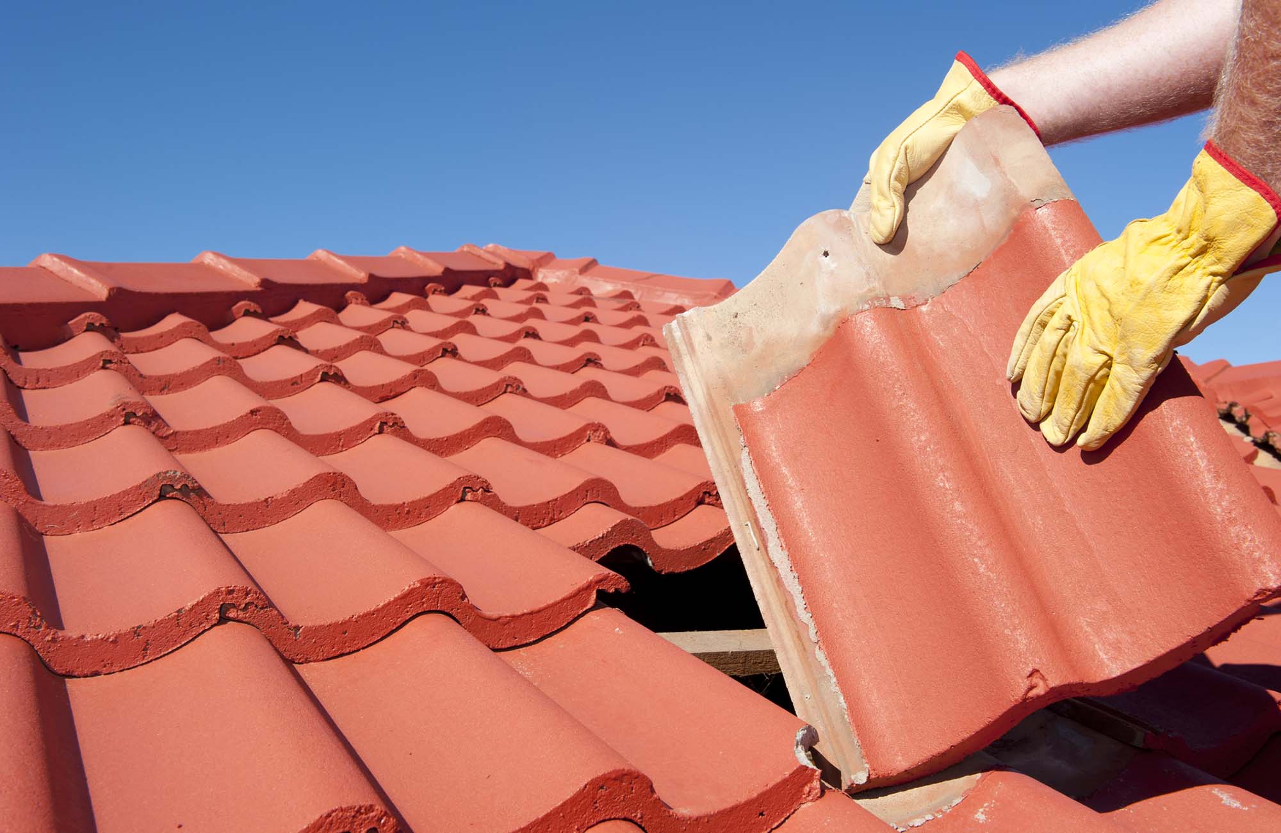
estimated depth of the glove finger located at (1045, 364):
0.891 meters
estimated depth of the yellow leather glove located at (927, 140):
1.036 meters
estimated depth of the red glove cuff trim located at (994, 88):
1.083 meters
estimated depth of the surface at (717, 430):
1.089 meters
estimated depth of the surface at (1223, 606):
0.798 meters
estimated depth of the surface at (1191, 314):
0.845 meters
